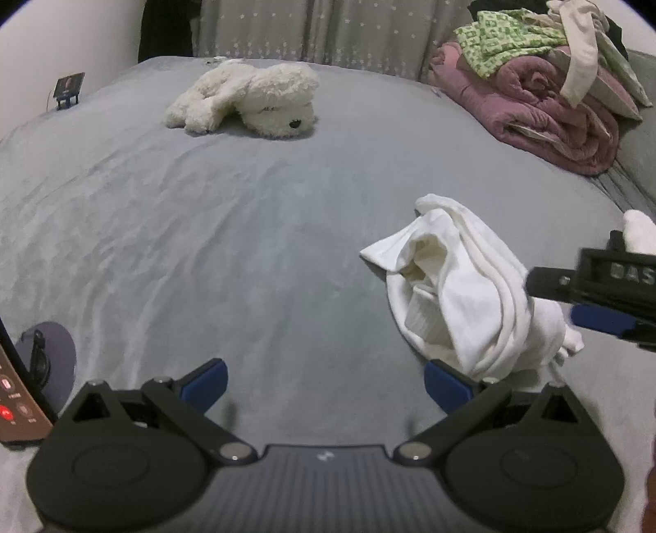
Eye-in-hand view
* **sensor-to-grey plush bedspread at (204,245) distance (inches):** 9.4
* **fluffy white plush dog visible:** Yep
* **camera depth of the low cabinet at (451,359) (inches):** Low cabinet not found
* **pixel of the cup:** Can't see any cup
